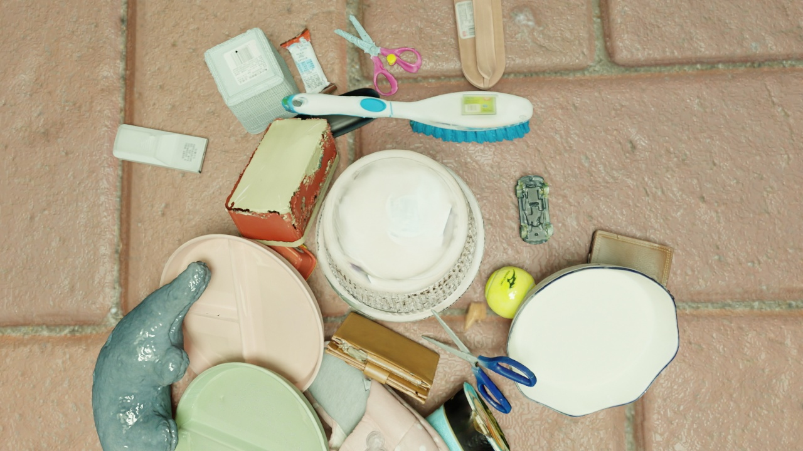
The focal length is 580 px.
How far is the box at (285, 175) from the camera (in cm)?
70.1
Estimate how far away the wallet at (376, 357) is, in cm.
70.4
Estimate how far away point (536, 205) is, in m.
0.73
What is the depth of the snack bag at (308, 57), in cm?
78.7
